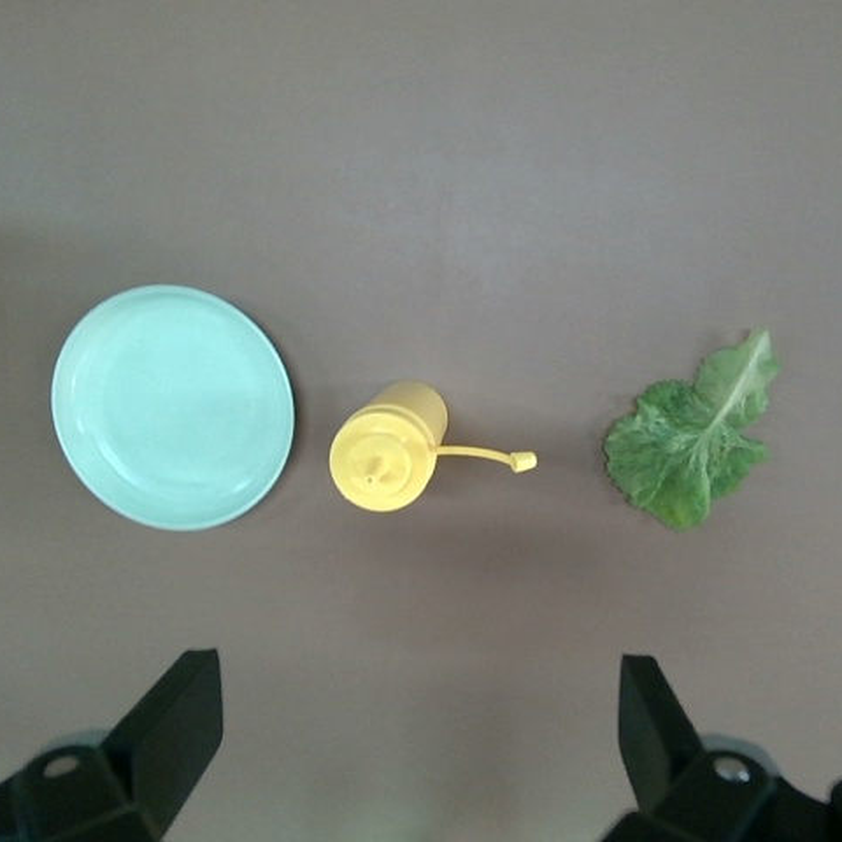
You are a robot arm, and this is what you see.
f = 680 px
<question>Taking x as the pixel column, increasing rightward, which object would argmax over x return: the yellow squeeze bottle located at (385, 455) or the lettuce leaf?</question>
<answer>the lettuce leaf</answer>
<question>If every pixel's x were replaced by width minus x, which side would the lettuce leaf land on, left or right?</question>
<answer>left</answer>
